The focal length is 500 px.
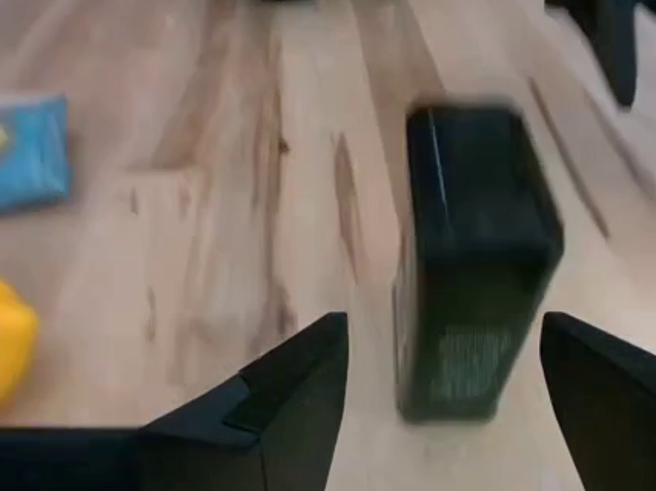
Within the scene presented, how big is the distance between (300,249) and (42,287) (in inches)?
4.14

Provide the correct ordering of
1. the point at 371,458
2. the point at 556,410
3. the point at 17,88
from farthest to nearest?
the point at 17,88 → the point at 371,458 → the point at 556,410

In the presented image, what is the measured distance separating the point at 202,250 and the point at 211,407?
0.548ft

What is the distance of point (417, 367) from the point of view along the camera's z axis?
0.448 feet

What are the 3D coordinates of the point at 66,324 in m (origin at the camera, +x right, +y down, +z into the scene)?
(-0.100, 0.031, 0.204)

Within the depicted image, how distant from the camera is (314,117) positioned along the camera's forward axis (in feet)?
0.97

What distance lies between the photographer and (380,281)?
0.21 metres

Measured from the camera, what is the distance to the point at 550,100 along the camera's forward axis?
0.997 ft

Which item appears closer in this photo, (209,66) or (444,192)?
(444,192)

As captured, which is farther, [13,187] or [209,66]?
[209,66]

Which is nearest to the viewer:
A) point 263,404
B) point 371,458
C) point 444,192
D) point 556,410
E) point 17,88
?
point 263,404

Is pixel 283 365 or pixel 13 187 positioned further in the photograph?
pixel 13 187

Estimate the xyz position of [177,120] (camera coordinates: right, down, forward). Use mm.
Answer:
(-85, -71, 296)

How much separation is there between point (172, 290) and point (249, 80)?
0.554 feet

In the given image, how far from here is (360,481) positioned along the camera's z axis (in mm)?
157

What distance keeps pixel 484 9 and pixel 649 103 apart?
0.17 m

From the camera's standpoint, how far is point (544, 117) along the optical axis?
290 mm

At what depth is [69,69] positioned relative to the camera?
34.0 centimetres

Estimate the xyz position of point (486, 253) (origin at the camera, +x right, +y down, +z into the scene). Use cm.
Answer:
(3.4, 0.2, 10.3)

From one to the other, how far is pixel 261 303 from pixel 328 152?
0.333ft

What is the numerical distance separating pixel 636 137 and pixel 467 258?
0.782 feet

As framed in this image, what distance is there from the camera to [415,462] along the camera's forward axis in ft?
0.52

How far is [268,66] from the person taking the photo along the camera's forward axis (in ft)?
1.11
